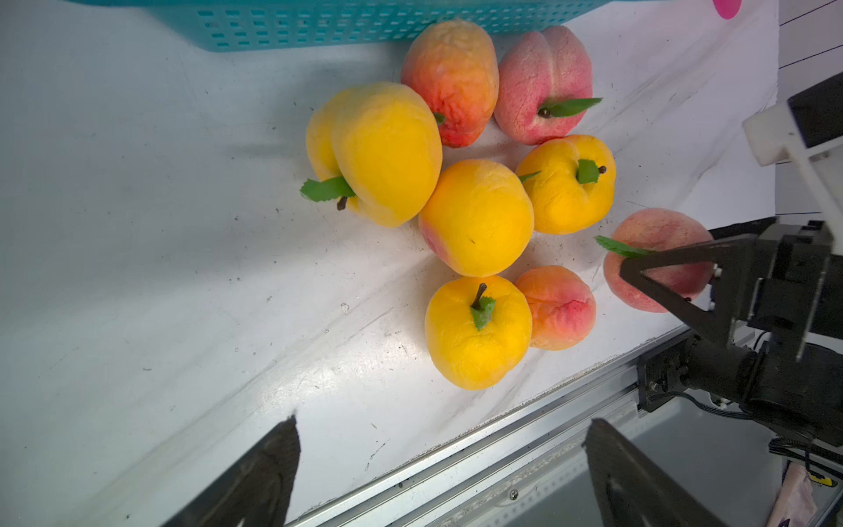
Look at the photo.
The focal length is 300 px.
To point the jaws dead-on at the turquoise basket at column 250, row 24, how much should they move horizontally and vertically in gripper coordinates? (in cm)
Move the gripper 9.5 centimeters to the left and 12.3 centimeters up.

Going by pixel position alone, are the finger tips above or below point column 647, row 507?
The finger tips appear above point column 647, row 507 in the camera image.

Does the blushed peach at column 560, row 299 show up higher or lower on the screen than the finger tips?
The blushed peach at column 560, row 299 is higher in the shot.

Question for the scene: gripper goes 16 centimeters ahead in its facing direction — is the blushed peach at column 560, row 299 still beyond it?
nope

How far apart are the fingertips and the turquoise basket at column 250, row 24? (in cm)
20.1 centimeters away.

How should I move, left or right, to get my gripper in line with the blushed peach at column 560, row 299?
Confirmed: right.

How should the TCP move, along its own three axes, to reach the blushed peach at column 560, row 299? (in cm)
The TCP reaches the blushed peach at column 560, row 299 after a tool-frame translation of 9.6 centimeters to the right, 3.6 centimeters down and 12.7 centimeters forward.

